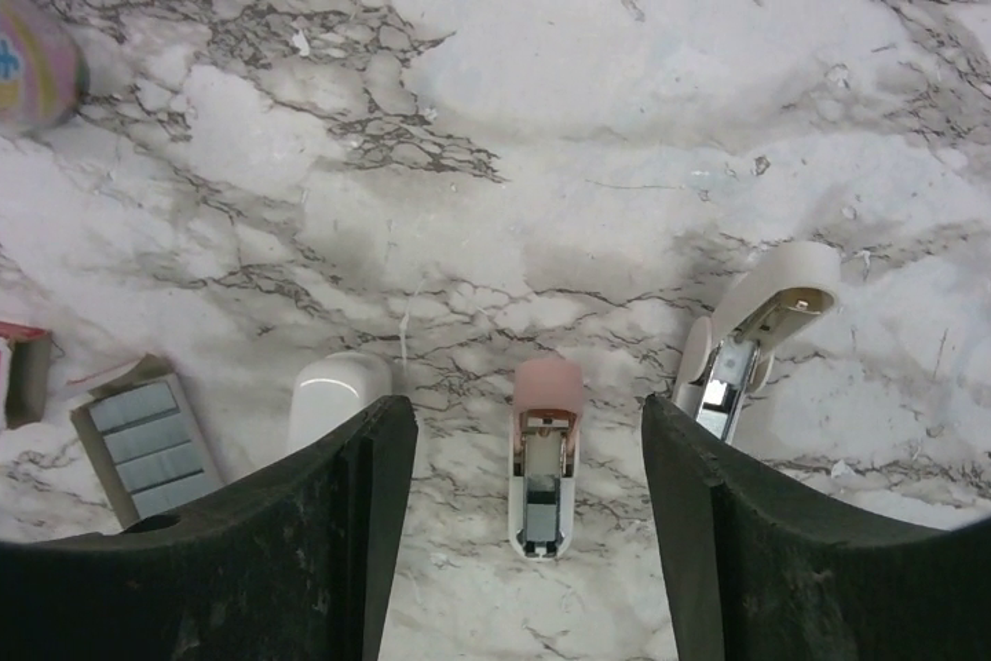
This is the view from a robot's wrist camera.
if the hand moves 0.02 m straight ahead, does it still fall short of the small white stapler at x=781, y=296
Yes.
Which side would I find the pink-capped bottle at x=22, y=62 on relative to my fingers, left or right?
Left.
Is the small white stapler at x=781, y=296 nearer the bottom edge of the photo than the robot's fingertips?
No.
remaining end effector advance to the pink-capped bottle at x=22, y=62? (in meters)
About 0.113 m.
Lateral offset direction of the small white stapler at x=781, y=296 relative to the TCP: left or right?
Right.
